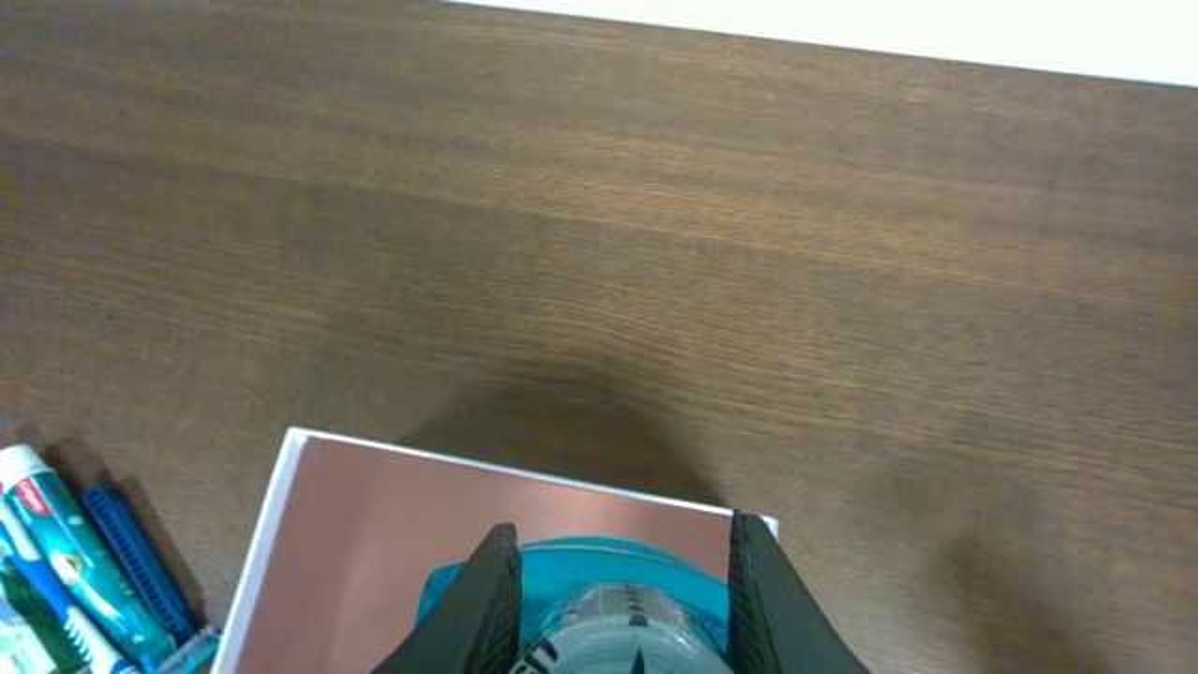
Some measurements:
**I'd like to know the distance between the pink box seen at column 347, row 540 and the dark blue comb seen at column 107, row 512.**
137 millimeters

